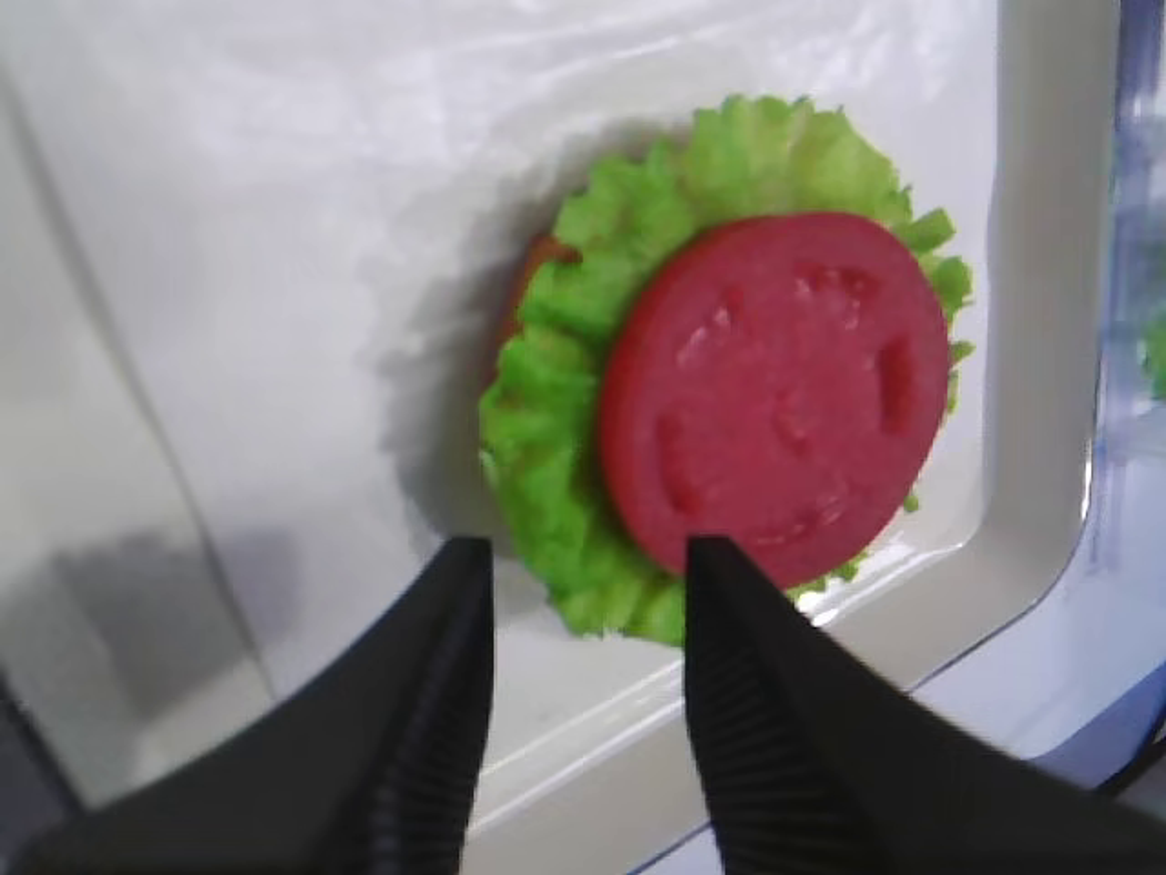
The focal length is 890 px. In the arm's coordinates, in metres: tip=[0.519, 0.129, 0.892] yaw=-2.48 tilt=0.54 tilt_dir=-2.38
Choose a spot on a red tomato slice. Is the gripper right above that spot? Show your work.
Red tomato slice: at (775, 381)
Where the gripper would land: (418, 453)
Gap right in the picture ≈ 0.063 m
Gap up in the picture ≈ 0.012 m
Picture right, in the arm's axes = (cos(yaw), sin(yaw)) = (cos(-2.48), sin(-2.48)) = (-0.789, -0.614)
Picture up, in the arm's axes = (-sin(yaw), cos(yaw)) = (0.614, -0.789)
Move = gap right × picture right + gap up × picture up = 0.063 × (-0.789, -0.614) + 0.012 × (0.614, -0.789) = (-0.042, -0.048) m
Goal = tip + move = (0.519, 0.129) + (-0.042, -0.048) = (0.477, 0.081) m
Distance to move = √((-0.042)² + (-0.048)²) = 0.064 m
Lined up (within 0.02 m)? 0.064 ≥ 0.02, so no
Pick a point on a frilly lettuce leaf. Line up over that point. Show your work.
Frilly lettuce leaf: at (767, 155)
Where the gripper would land: (418, 453)
Gap right in the picture ≈ 0.063 m
Gap up in the picture ≈ 0.055 m
Picture right, in the arm's axes = (cos(yaw), sin(yaw)) = (cos(-2.48), sin(-2.48)) = (-0.789, -0.614)
Picture up, in the arm's axes = (-sin(yaw), cos(yaw)) = (0.614, -0.789)
Move = gap right × picture right + gap up × picture up = 0.063 × (-0.789, -0.614) + 0.055 × (0.614, -0.789) = (-0.016, -0.082) m
Goal = tip + move = (0.519, 0.129) + (-0.016, -0.082) = (0.503, 0.047) m
Distance to move = √((-0.016)² + (-0.082)²) = 0.084 m
Lined up before moving (within 0.02 m)? 0.084 ≥ 0.02, so no
